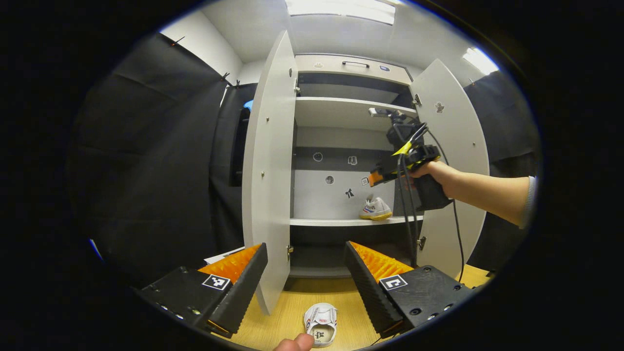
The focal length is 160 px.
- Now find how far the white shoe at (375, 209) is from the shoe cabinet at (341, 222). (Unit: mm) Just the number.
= 107
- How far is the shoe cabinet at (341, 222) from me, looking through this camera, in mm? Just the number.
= 401
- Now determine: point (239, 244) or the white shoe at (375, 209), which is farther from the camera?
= point (239, 244)
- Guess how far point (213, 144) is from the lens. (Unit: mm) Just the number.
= 795
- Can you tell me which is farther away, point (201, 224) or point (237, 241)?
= point (237, 241)
